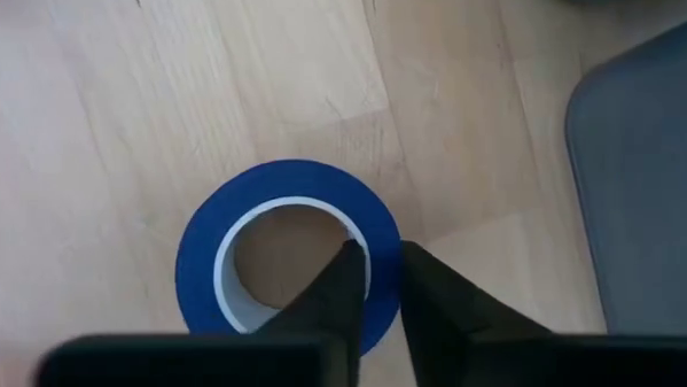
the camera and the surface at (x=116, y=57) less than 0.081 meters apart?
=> No.
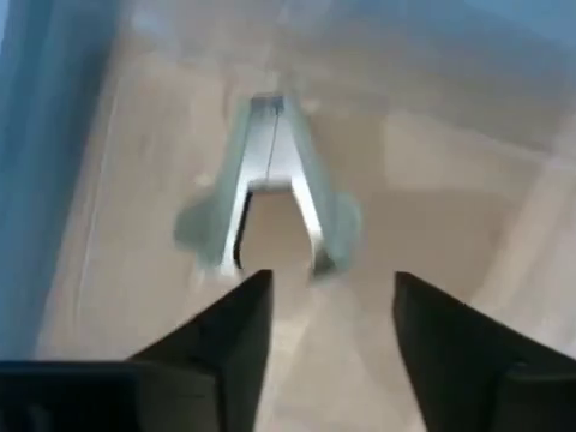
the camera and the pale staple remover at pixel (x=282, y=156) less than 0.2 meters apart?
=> Yes.
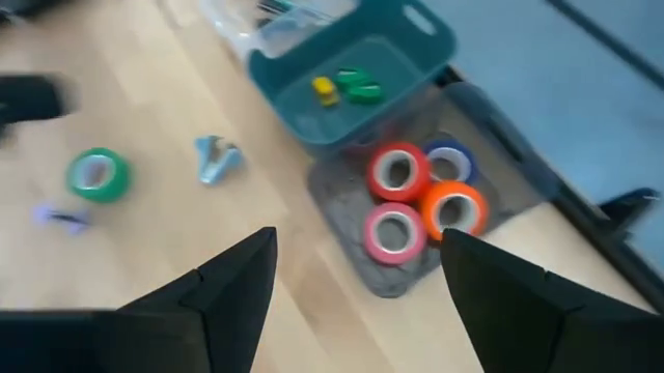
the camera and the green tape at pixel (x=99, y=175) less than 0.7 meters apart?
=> Yes.
